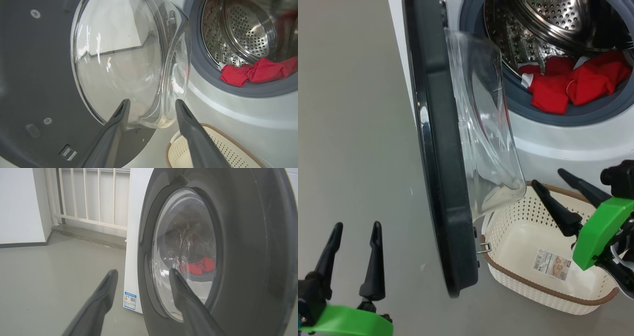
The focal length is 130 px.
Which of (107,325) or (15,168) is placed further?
(15,168)

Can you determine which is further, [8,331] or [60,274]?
[60,274]

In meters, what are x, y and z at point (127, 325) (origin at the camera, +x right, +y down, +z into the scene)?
(-0.106, 0.372, 0.646)

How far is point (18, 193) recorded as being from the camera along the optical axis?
105.0 cm

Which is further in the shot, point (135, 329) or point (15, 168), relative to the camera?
point (15, 168)

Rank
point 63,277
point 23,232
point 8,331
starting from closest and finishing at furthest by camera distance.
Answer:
1. point 8,331
2. point 63,277
3. point 23,232

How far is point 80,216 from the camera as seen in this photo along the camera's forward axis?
144.7 cm

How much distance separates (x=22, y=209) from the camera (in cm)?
111.2

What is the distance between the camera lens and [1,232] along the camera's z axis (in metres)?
1.123

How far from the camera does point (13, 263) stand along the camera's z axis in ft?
3.273

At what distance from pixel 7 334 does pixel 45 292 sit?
28.2 centimetres

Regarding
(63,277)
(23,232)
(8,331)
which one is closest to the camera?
(8,331)

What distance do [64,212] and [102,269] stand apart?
935mm

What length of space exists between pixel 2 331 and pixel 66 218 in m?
1.326

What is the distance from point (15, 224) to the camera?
1137 millimetres

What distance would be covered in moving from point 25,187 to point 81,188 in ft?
1.564

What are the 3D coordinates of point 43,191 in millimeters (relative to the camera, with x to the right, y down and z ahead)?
(-1075, -620, 1228)

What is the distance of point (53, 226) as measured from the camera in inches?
58.93

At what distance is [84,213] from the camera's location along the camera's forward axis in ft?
4.653

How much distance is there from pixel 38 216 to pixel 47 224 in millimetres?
203

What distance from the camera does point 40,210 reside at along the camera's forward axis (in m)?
1.189

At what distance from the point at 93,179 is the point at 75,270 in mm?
868

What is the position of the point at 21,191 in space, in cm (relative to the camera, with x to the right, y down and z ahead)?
(-114.1, -54.4, 105.0)
